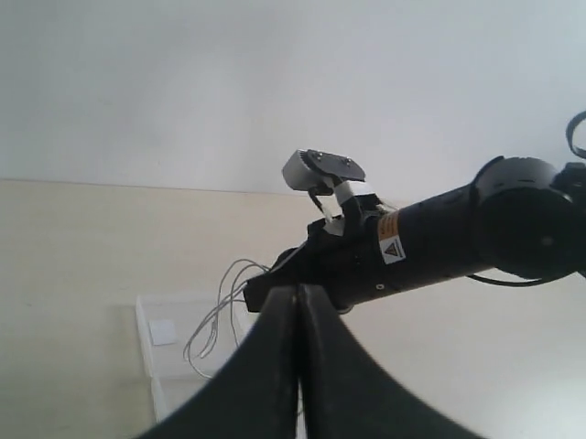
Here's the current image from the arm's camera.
<question>What's the distance between the point at column 78, row 126 and the point at column 409, row 354? (in m)</question>
<answer>Approx. 0.509 m</answer>
<question>Compared with the point at column 381, row 403, is the point at column 409, row 354 farther from the camera?</question>
<answer>Yep</answer>
<question>distance camera the point at column 252, row 252
(in m)</question>
<answer>Approx. 0.626 m</answer>
